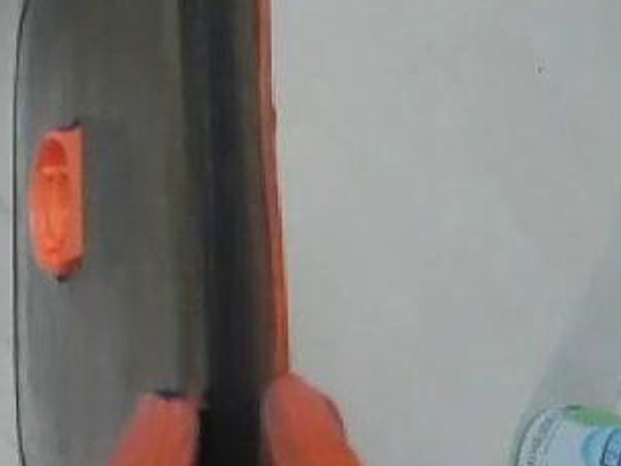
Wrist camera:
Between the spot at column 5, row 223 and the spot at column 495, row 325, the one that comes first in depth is the spot at column 5, row 223.
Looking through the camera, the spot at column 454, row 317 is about fifty-three centimetres away.
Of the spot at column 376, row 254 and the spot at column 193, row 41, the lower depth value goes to the spot at column 193, row 41.
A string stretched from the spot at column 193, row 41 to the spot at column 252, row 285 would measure three centimetres.
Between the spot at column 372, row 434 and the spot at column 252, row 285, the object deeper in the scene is the spot at column 372, row 434.
